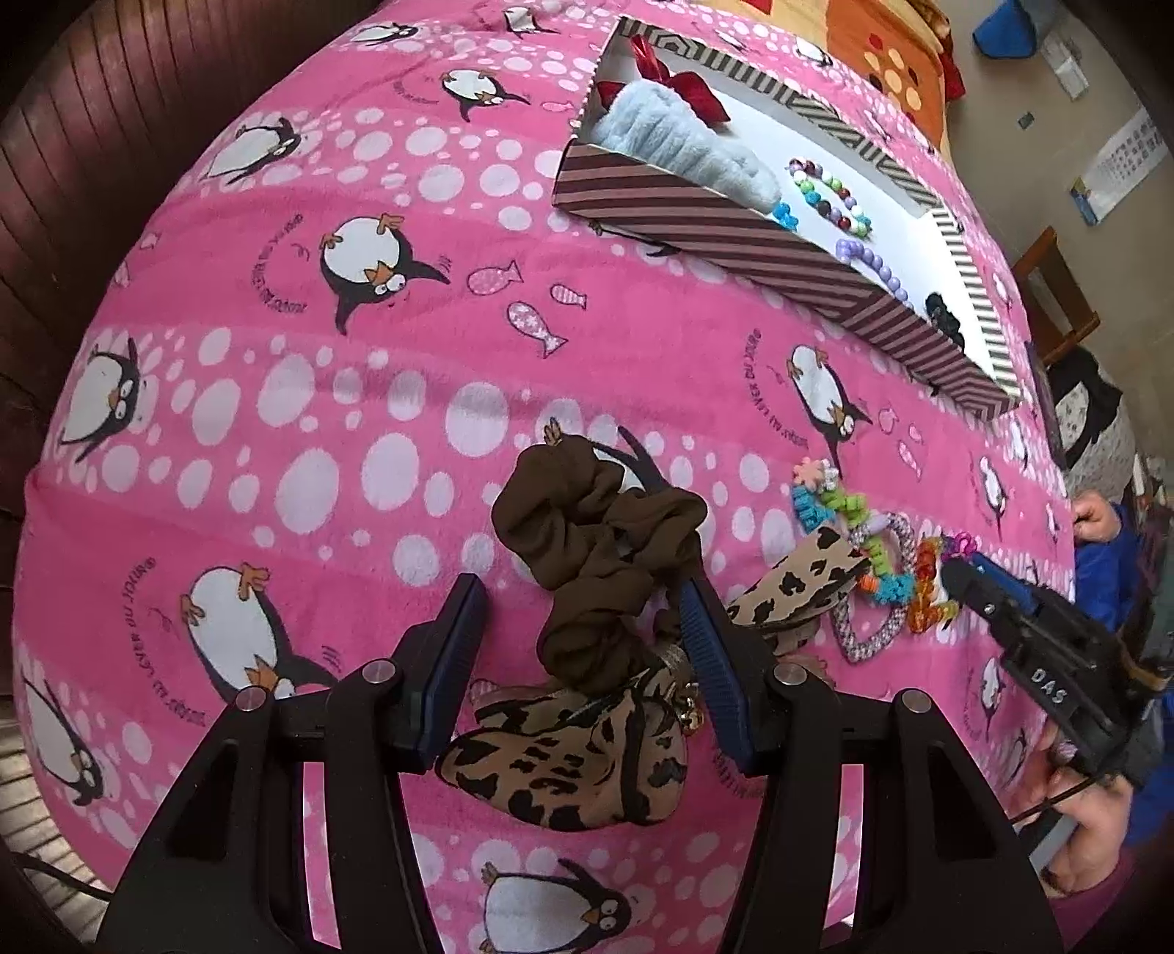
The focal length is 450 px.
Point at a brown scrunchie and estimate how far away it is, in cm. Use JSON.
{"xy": [596, 544], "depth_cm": 11.1}
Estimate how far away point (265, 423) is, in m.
0.11
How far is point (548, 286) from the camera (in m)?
0.15
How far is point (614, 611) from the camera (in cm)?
10.3
